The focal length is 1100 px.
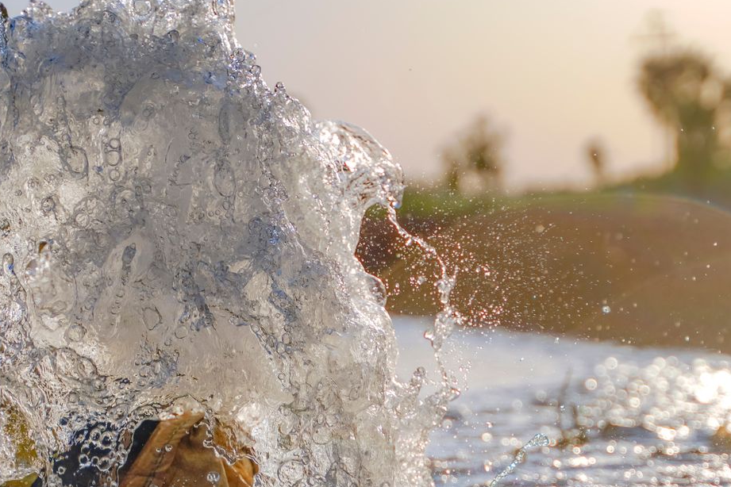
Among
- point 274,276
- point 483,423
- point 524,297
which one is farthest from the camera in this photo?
point 524,297

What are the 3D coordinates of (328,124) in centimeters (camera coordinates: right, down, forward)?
(-14, -46, 427)

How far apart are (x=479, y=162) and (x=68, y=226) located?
1575 cm

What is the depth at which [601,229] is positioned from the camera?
15278 millimetres

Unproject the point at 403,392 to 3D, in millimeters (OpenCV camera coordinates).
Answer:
(137, 536, 3917)

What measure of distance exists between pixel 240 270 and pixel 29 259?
730 mm

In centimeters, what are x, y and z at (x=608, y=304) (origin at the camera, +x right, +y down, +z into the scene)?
(294, 73, 1311)

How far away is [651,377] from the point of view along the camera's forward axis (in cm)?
894

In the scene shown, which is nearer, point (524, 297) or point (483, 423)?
point (483, 423)

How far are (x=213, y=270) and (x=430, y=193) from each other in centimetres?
894

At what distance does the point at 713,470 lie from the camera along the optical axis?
5194 mm

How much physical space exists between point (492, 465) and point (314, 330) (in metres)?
2.19

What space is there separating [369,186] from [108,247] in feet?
3.63

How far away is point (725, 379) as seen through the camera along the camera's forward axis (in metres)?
8.75

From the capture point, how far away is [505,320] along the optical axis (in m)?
13.1

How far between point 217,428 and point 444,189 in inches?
373

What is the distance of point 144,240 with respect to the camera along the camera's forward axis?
11.8 ft

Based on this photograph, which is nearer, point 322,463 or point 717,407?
point 322,463

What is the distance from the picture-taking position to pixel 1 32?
3.77m

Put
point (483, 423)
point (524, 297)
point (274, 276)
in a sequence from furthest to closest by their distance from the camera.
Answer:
1. point (524, 297)
2. point (483, 423)
3. point (274, 276)

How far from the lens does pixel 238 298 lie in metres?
3.57

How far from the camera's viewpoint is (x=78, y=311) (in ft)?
12.0

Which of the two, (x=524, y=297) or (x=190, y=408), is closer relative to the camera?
(x=190, y=408)
